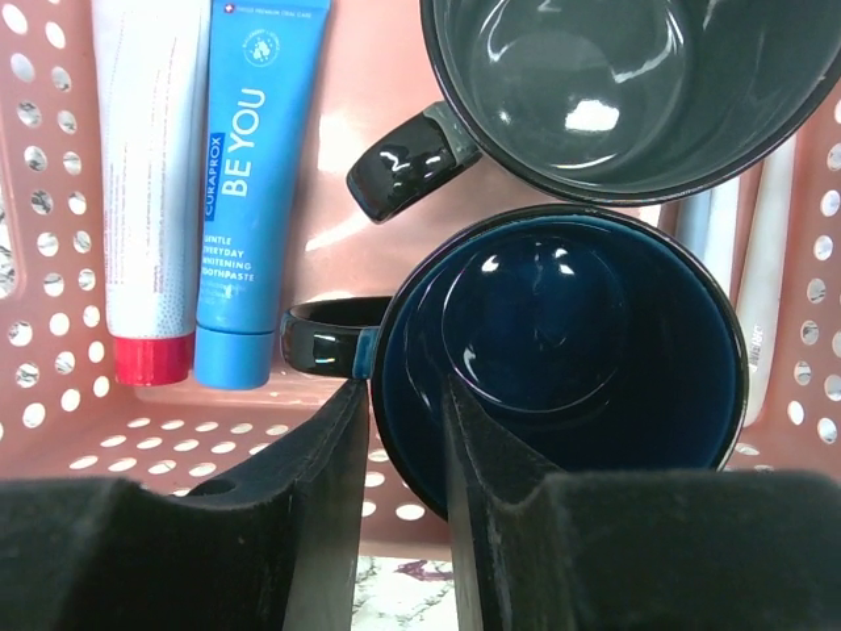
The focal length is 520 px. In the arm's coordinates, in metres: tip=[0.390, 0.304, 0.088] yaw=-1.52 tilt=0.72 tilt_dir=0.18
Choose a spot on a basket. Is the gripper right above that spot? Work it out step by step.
Basket: pixel (53, 434)
Where the gripper would land: (404, 386)
Gap right in the picture ≈ -0.135 m
Gap up in the picture ≈ -0.026 m
Picture right, in the arm's axes = (cos(yaw), sin(yaw)) = (cos(-1.52), sin(-1.52)) = (0.051, -0.999)
Picture up, in the arm's axes = (-sin(yaw), cos(yaw)) = (0.999, 0.051)
Move = gap right × picture right + gap up × picture up = -0.135 × (0.051, -0.999) + (-0.026) × (0.999, 0.051) = (-0.033, 0.134) m
Goal = tip + move = (0.390, 0.304) + (-0.033, 0.134) = (0.357, 0.438) m
Distance to move = √((-0.033)² + 0.134²) = 0.138 m
Lined up (within 0.02 m)? 0.138 ≥ 0.02, so no
